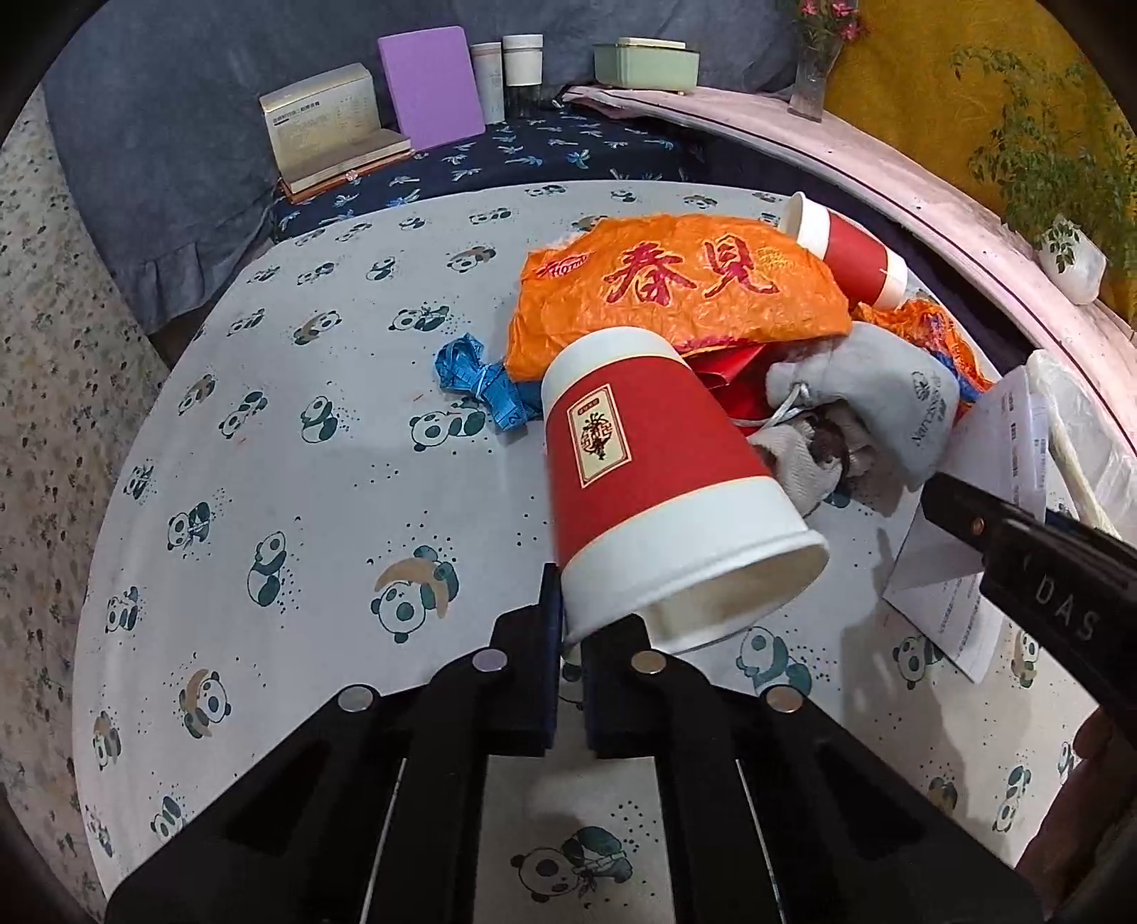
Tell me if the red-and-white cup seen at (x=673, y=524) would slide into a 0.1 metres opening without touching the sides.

yes

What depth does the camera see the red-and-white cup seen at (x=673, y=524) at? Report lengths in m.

0.085 metres

